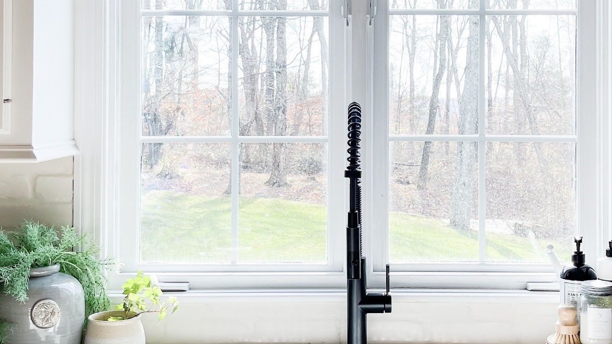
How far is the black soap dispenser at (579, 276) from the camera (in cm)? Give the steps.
Endpoints: (579, 237), (576, 306)
True size ≈ 15.0 cm
Apparent size = √((579 - 576)² + (306 - 237)²) = 69 px
Focal length ≈ 840 px
Depth = focal length × true size / apparent size = 840 × 15.0 / 69 = 182.6 cm
